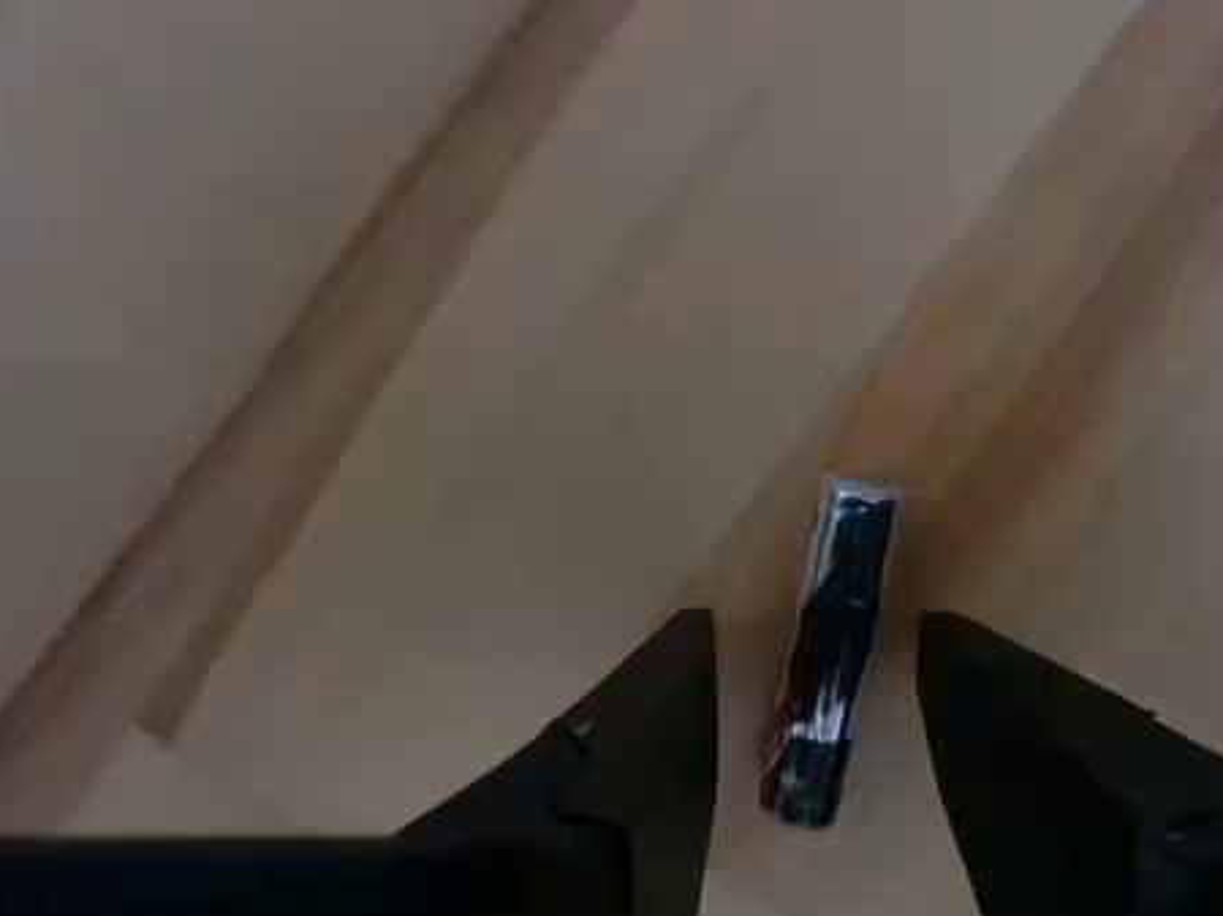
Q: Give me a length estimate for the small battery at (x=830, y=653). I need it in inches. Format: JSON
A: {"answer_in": 1.8}
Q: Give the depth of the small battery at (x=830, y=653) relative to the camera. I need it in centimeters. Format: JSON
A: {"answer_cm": 10.8}
